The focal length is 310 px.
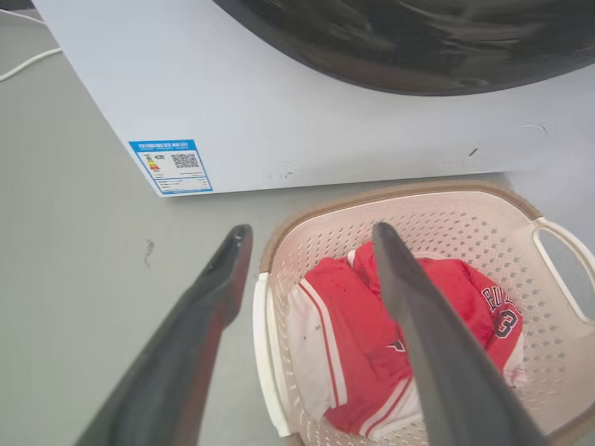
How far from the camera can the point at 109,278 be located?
42.6cm

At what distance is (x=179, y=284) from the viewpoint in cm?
42.1

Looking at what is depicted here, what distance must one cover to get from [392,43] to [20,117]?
67.8cm

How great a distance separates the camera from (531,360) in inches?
12.14

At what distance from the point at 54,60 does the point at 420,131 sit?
759 mm

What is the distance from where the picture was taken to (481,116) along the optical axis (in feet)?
1.144

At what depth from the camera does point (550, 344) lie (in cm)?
29.1

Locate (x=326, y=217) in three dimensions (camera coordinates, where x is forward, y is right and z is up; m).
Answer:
(0.309, 0.030, 0.006)

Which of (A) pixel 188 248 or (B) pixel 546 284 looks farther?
(A) pixel 188 248

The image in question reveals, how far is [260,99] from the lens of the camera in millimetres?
304

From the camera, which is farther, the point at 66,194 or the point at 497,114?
the point at 66,194

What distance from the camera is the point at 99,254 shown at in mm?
442

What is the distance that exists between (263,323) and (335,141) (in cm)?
23.7

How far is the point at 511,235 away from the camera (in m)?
0.324

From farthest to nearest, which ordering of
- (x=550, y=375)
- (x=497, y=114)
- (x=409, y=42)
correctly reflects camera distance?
(x=497, y=114)
(x=550, y=375)
(x=409, y=42)

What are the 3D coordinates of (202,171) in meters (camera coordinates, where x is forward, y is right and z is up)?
(0.405, -0.124, 0.067)

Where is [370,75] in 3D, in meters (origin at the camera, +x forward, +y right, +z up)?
(0.240, 0.059, 0.121)

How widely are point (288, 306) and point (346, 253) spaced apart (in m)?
0.101

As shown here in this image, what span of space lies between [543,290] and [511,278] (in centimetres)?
3.7

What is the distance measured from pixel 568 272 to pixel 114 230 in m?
0.683

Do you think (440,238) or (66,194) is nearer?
(440,238)

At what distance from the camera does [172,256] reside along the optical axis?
0.440m

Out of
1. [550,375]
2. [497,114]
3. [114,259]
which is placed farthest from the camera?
[114,259]
